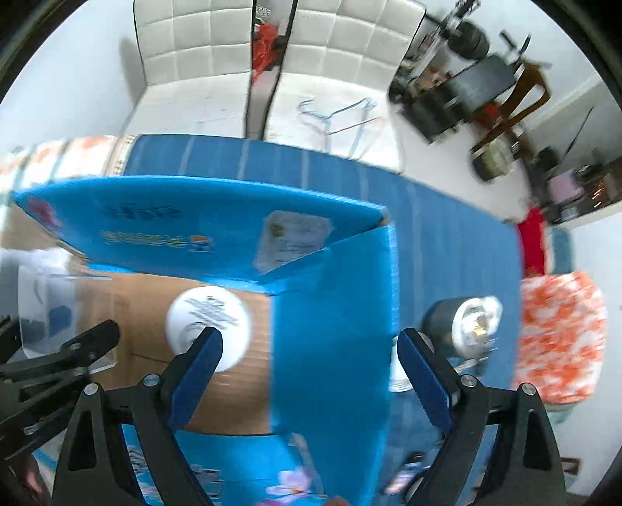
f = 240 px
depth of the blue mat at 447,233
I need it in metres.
The depth of the blue mat at 447,233 is 0.261 m.
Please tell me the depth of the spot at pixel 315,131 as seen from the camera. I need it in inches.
Looking through the camera, the spot at pixel 315,131 is about 23.1 in away.
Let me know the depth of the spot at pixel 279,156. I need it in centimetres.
Along the camera's viewing axis, the spot at pixel 279,156 is 23.4 cm out.
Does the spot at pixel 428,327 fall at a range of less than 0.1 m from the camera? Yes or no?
No.
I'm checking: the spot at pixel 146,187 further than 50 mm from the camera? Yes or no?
Yes.
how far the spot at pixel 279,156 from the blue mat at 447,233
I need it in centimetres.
The direct distance between the spot at pixel 279,156 and the blue mat at 447,233 works out to 21.9 cm.
